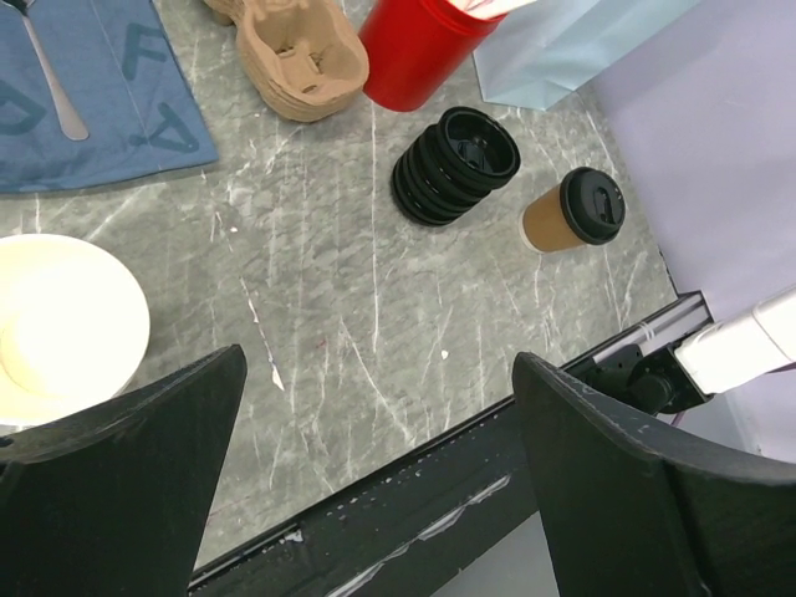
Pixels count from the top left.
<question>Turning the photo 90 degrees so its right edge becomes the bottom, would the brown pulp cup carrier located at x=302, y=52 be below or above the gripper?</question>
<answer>Above.</answer>
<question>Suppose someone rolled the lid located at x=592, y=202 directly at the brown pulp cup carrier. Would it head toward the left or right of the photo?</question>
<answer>Left.</answer>
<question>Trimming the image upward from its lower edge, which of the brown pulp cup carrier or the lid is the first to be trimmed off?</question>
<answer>The lid.</answer>
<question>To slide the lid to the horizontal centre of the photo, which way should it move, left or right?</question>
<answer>Left.</answer>
